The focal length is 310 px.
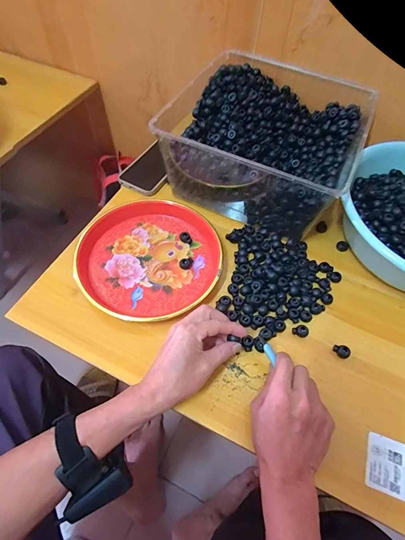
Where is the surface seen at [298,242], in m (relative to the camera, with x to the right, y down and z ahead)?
(0.158, -0.046, 0.513)

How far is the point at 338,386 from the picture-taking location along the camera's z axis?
41.0 cm

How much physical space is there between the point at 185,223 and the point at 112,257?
136 mm

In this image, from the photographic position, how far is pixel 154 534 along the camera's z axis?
69.1cm

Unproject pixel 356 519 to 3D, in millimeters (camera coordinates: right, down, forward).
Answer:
(195, 316, 395)

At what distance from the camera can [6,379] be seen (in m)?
0.479

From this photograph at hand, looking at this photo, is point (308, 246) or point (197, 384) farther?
point (308, 246)

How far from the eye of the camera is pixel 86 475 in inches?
12.64

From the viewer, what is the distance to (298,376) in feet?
1.197

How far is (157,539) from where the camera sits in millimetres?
687

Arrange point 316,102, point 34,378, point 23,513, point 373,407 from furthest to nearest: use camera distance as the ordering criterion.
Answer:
point 316,102 → point 34,378 → point 373,407 → point 23,513

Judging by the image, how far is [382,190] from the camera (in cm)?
50.5

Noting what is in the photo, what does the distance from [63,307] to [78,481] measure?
0.742 feet

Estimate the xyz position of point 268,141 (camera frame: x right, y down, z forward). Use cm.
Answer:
(11.8, -23.1, 55.9)

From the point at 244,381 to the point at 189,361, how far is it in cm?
10.1

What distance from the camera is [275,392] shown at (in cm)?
34.3

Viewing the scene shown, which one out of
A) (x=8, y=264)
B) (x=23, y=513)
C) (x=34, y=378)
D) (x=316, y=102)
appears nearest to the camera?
(x=23, y=513)

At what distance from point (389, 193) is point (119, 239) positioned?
443mm

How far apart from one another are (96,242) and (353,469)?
1.535 ft

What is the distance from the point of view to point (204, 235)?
0.527 m

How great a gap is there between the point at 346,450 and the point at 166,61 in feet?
2.404

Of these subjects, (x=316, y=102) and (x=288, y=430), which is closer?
(x=288, y=430)

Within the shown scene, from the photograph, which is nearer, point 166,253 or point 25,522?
point 25,522
